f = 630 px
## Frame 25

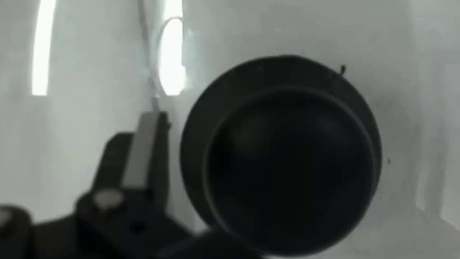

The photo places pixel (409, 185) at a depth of 228 mm.
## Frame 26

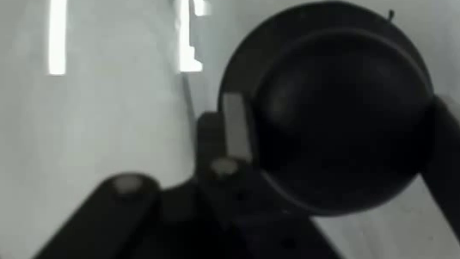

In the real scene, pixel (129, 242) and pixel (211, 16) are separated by 117 mm, point to point.
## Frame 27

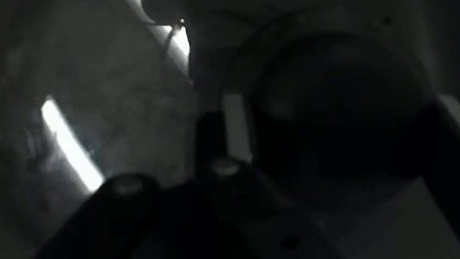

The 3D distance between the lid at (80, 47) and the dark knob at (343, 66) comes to 98 mm.
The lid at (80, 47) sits 212 mm from the camera.
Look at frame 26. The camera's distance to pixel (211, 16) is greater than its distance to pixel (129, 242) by 102 mm.
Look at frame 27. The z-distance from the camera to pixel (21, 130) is 214 mm.
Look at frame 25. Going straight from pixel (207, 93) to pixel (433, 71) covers 83 mm.
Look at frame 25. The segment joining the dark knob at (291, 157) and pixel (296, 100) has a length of 16 mm.
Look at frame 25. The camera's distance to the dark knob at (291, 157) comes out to 173 mm.
